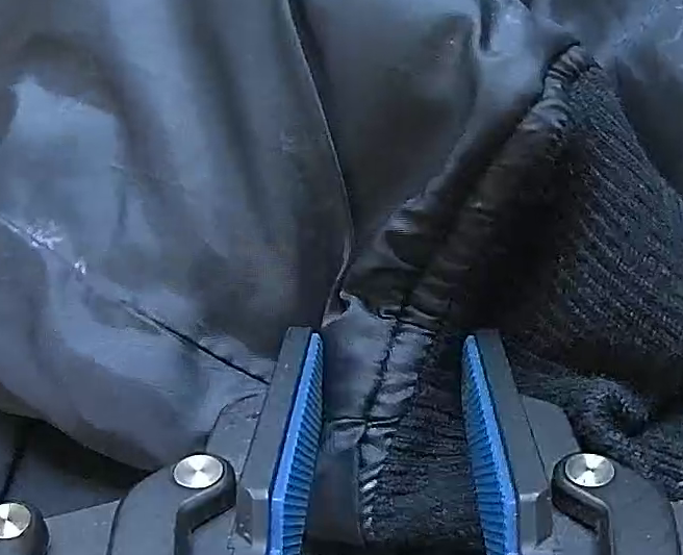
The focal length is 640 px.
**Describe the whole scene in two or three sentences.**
Dark, slightly shiny fabric with folds and stitched seams fills most of the view, with a black ribbed knit part on the right. At the bottom, the two jaws of a gripper are open on either side of the gathered seam joining the two materials.

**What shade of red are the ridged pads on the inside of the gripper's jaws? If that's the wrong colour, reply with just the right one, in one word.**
Blue

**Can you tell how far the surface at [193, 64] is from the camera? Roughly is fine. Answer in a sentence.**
I'd estimate 5 in.

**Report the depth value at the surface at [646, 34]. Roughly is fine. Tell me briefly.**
4 in or so.

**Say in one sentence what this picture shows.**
An open gripper is positioned around the gathered seam of a dark, shiny garment where it meets a ribbed knit section.

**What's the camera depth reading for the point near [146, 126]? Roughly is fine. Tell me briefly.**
Looks like 5 in.

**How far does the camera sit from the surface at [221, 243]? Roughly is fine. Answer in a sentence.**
The surface at [221, 243] sits about 5 in away.

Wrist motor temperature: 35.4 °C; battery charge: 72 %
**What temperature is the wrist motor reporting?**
35.4 °C

